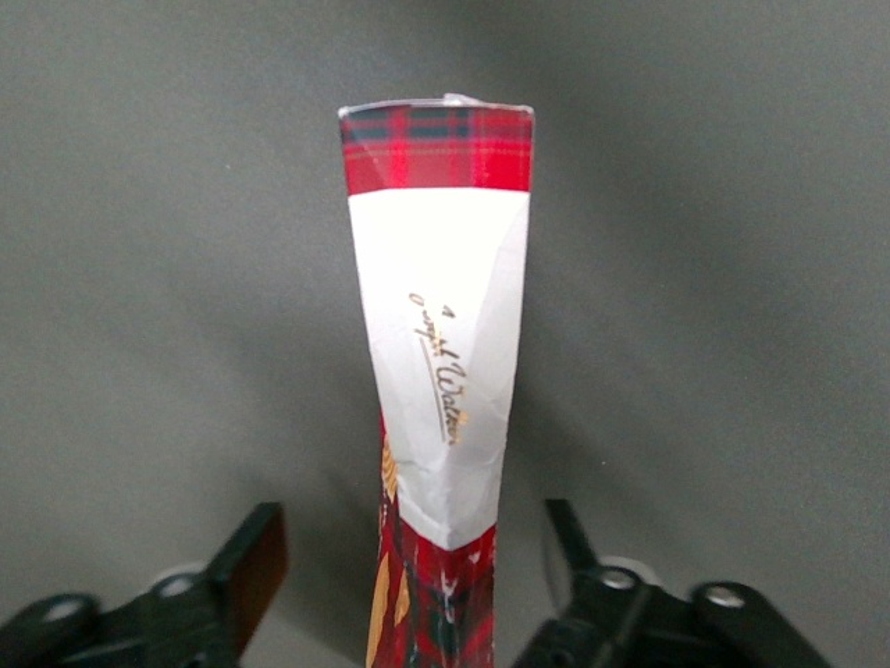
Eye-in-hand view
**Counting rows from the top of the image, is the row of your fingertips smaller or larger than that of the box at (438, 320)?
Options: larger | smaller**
larger

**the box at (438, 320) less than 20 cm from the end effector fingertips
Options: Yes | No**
Yes

